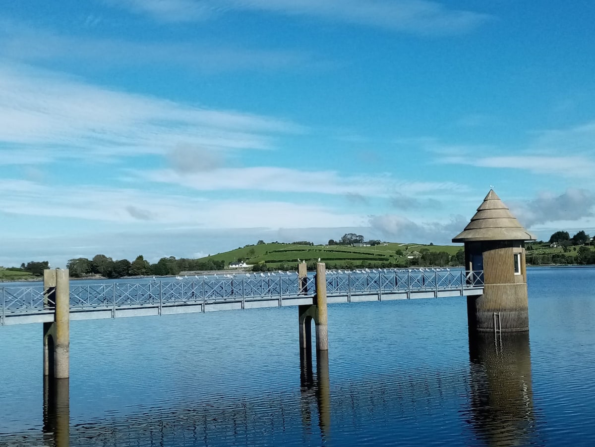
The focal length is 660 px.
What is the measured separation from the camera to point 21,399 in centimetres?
3180

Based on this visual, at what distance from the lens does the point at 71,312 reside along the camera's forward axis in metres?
34.4

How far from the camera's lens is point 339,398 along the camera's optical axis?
101 ft

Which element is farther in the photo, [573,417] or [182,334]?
[182,334]

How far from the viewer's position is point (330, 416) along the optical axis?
27875 mm

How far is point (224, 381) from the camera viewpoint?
1369 inches

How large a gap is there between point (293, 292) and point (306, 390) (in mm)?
11829

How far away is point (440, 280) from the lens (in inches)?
1917

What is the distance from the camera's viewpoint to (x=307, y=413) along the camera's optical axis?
28.4 metres

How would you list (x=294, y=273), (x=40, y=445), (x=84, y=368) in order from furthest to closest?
(x=294, y=273) > (x=84, y=368) > (x=40, y=445)

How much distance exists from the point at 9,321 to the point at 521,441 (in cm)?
2426

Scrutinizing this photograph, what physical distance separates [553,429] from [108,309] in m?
22.5

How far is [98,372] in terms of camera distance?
38938 mm

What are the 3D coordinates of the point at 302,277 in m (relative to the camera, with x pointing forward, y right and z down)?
(41.88, 0.33, 3.42)

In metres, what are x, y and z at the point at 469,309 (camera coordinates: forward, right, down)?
(48.28, 12.62, 6.30)

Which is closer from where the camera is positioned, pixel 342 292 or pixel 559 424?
pixel 559 424

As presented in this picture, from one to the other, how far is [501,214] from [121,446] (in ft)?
105

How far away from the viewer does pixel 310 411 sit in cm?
2859

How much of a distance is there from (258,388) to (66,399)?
9.15 metres

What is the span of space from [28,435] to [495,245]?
32710 millimetres

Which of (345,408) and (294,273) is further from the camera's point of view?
(294,273)

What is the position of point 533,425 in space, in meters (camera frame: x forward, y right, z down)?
(25.12, 8.99, 7.72)

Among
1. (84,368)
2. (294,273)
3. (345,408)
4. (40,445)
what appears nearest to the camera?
(40,445)
